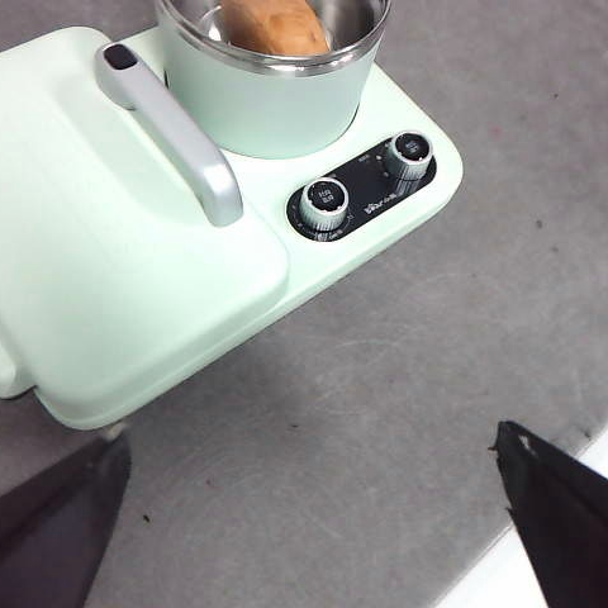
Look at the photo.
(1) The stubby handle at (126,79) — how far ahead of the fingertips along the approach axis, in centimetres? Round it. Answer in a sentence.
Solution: The forward distance from the fingertips along the gripper's axis to the stubby handle at (126,79) is 27cm.
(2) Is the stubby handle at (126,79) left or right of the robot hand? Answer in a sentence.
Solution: Measured against the claw, the stubby handle at (126,79) lies left.
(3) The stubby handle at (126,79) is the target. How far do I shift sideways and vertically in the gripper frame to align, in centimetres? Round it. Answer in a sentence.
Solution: The in-plane displacement from the gripper axis to the stubby handle at (126,79) amounts to 12cm left and 8cm up.
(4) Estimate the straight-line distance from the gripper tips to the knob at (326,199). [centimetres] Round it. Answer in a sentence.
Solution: The straight-line distance between the gripper tips and the knob at (326,199) is 29cm.
